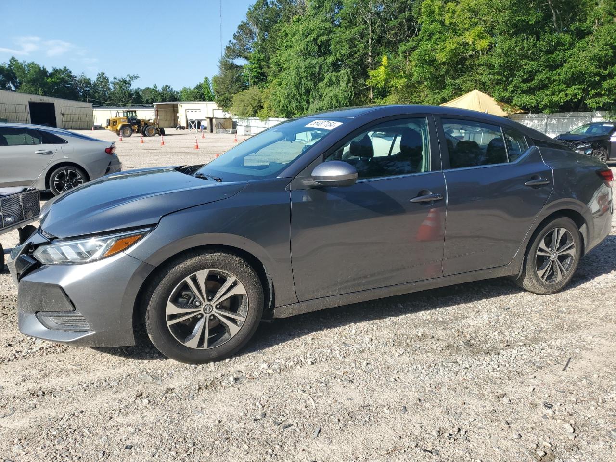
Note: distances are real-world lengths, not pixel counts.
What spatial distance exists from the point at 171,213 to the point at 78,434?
1.31 metres

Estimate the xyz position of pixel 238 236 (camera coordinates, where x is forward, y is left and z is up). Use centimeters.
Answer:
(326, 45, -3)

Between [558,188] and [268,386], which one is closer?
[268,386]

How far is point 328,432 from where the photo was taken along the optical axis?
8.60ft

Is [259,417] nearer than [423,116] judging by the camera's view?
Yes

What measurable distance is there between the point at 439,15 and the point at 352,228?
134 ft

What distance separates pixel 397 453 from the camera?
8.07 ft

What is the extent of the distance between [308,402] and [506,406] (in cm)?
112

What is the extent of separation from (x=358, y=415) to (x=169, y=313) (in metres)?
1.30

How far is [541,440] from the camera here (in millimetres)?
2574

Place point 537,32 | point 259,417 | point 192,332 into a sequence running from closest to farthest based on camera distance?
point 259,417 < point 192,332 < point 537,32

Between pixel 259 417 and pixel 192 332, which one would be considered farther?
pixel 192 332

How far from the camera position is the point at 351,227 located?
11.7 ft

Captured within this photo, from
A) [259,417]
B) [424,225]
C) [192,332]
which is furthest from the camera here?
[424,225]

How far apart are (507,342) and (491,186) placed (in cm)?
123

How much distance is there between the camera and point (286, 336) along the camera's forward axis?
3.79 m

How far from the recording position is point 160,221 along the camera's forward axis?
3094 millimetres

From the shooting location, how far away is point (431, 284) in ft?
13.2

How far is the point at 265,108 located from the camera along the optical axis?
215 feet

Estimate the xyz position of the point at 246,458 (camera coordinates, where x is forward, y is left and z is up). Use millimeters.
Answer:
(2408, 293, -1080)

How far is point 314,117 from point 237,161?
78 cm

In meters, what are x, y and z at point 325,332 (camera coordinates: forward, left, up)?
(3.86, -0.13, -0.77)

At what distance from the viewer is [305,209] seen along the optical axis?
3443 mm
